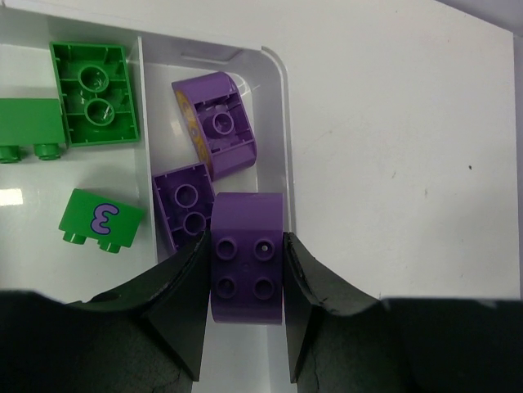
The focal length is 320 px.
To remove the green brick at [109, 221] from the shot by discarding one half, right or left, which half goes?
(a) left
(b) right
(a)

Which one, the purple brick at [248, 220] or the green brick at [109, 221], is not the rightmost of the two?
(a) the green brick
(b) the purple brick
(a)

